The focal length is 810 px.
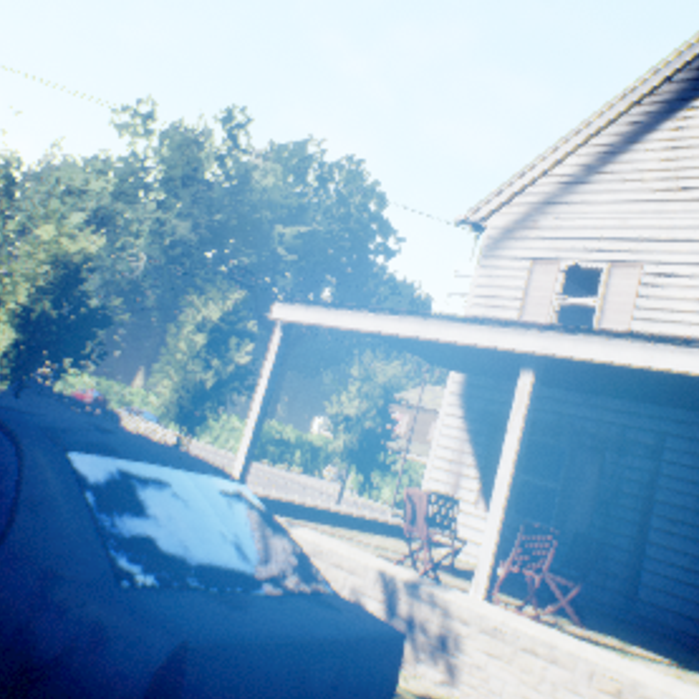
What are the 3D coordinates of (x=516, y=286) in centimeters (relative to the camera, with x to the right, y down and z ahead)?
(348, -140, 1679)

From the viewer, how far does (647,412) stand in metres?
14.2

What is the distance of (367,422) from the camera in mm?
32824

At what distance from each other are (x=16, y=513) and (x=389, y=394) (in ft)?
101

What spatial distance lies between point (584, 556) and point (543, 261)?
6.25 meters

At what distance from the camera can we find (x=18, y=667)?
301cm

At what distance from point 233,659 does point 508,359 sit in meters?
11.2

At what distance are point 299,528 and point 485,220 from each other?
9746 mm

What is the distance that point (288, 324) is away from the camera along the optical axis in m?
13.9

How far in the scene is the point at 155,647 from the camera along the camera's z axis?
9.41 ft

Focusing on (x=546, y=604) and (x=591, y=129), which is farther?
(x=591, y=129)

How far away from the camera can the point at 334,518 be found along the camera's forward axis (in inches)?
602

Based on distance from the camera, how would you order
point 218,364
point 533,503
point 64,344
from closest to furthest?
point 533,503 → point 64,344 → point 218,364

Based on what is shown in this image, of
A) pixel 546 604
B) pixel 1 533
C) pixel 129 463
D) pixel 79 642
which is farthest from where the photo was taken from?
pixel 546 604

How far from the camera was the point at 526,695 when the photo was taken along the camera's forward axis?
24.6 feet

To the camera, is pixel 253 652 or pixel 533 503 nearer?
pixel 253 652

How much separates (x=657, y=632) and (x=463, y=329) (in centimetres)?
610

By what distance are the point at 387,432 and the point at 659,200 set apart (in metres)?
20.2

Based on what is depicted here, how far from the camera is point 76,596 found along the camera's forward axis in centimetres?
307

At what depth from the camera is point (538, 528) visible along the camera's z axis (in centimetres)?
1038

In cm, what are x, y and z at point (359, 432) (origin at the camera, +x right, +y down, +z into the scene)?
(43, 316, 3348)

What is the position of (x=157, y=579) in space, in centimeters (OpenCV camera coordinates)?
(-74, 86, 327)

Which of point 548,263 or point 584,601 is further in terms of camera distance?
point 548,263
